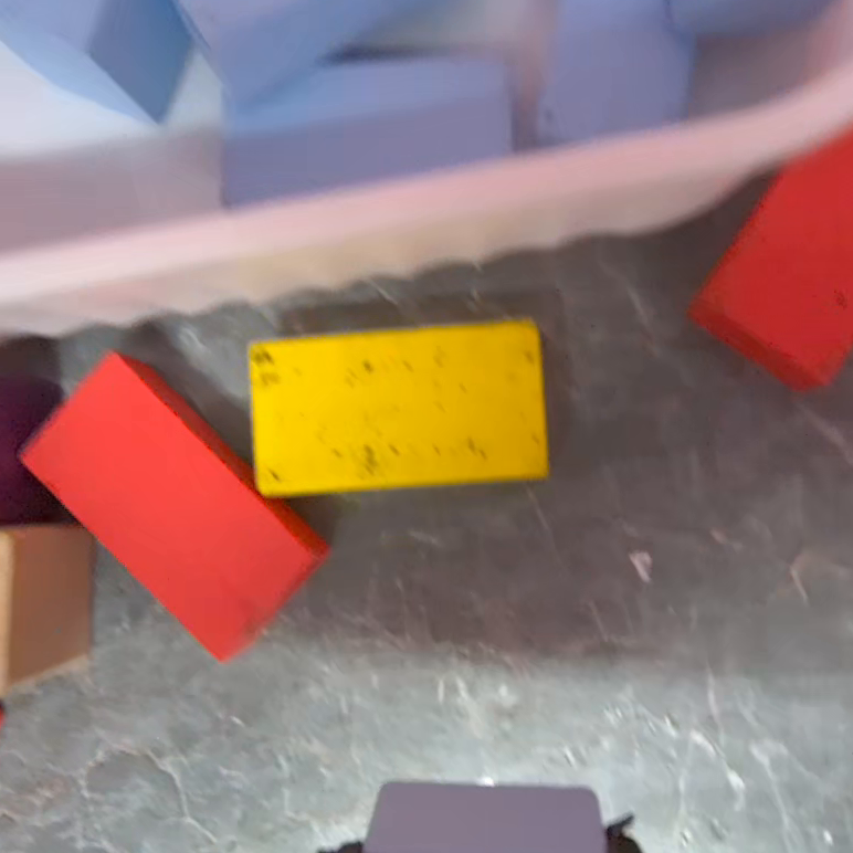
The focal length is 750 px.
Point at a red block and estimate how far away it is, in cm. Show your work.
Position in the image: (143, 471)
Endpoints: (69, 399), (279, 608)
Size in the image = sqrt((279 - 69)^2 + (608 - 399)^2) = 296 px
Physical size ≈ 6.0 cm
Distance = focal length * physical size / size in the image = 750 * 6.0 / 296 = 15.2 cm
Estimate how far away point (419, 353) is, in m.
0.15
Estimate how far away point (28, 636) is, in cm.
14.7
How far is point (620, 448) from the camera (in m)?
0.16
